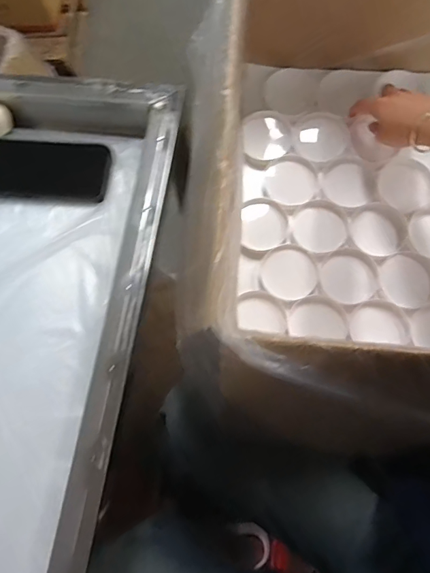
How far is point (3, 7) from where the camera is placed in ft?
4.310

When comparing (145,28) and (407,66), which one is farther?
(145,28)

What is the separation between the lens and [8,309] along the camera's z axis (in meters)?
0.447

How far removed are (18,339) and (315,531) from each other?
398 millimetres

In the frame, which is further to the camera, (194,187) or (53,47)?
(53,47)

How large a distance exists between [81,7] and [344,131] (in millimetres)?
1438

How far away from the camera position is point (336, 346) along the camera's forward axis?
355mm

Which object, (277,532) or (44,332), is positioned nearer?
(44,332)

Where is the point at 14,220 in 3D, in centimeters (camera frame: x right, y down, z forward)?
(-22.7, -7.4, 48.5)

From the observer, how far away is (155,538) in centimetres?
60.2

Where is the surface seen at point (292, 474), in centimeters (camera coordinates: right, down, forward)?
(9.2, 22.3, 50.8)

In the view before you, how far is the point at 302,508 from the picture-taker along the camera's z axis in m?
0.508

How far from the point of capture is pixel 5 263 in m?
0.467

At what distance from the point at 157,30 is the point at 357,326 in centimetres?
204.4

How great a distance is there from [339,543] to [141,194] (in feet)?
1.455

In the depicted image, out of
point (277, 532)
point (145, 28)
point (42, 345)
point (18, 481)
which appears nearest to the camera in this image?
point (18, 481)

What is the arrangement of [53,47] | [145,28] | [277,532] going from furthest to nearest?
[145,28] → [53,47] → [277,532]

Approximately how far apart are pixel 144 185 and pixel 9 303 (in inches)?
7.40

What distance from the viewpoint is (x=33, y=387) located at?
419mm

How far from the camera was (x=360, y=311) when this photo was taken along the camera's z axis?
22.41 inches

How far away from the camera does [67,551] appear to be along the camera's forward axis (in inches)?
13.28

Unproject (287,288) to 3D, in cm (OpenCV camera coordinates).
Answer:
(9.7, 0.3, 57.1)

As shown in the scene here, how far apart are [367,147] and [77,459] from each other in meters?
0.553
